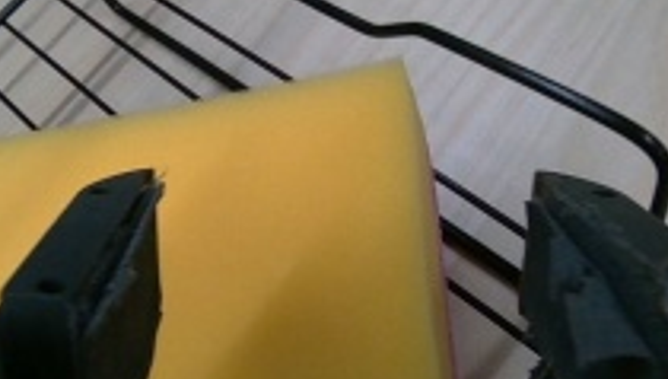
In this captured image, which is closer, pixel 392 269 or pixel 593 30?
pixel 392 269

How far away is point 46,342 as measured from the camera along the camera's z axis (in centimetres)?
6.6

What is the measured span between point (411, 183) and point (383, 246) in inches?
0.58

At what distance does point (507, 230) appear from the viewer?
0.182 metres

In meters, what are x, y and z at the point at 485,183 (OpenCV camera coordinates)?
(0.040, -0.002, 0.189)

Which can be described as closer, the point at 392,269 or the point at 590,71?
the point at 392,269

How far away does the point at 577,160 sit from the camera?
186 millimetres

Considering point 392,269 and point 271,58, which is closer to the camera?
point 392,269

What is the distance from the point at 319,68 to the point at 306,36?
0.046ft

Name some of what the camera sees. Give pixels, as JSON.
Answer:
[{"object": "black wire basket", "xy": [230, 11]}, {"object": "yellow sponge", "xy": [246, 237]}]

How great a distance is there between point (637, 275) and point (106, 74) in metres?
0.205

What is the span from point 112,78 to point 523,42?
0.138 meters

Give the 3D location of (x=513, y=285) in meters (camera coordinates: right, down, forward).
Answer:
(0.044, 0.024, 0.176)

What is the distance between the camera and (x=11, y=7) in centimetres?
21.6

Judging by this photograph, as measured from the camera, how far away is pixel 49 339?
0.215ft

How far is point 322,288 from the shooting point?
5.43 inches

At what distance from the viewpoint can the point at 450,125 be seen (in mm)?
199

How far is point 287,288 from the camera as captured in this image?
0.134 metres
